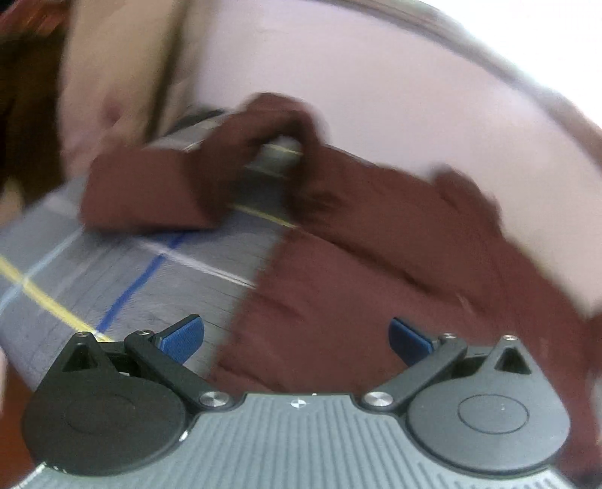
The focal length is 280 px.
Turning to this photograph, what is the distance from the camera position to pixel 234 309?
8.91 inches

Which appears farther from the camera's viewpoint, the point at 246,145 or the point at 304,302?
the point at 246,145

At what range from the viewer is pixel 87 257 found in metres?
0.216

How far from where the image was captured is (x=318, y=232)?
0.282m

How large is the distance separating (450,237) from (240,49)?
584mm

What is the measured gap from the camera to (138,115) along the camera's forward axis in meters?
0.449

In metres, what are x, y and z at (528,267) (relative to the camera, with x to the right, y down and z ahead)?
(0.390, 0.028, 0.357)

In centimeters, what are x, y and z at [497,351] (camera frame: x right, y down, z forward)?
(7.0, 3.5, 7.5)

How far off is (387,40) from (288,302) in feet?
1.800

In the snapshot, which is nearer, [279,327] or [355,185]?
[279,327]

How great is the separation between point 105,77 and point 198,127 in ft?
0.772

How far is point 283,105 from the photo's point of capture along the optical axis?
0.253m

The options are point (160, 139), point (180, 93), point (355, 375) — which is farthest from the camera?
point (180, 93)

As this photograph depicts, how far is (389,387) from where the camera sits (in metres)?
0.067

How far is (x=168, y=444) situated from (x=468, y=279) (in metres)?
0.324

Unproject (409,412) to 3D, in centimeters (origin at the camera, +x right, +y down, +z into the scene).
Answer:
(2.6, 3.8, 5.4)

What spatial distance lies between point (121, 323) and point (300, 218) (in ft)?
0.716

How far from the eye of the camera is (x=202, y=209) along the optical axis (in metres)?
0.276

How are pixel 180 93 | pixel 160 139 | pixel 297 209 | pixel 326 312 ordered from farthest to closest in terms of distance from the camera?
pixel 180 93
pixel 160 139
pixel 297 209
pixel 326 312

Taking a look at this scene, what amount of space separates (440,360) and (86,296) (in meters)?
0.251

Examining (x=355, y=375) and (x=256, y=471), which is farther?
(x=355, y=375)

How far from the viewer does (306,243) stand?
25.8 centimetres

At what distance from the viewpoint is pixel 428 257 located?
0.939ft
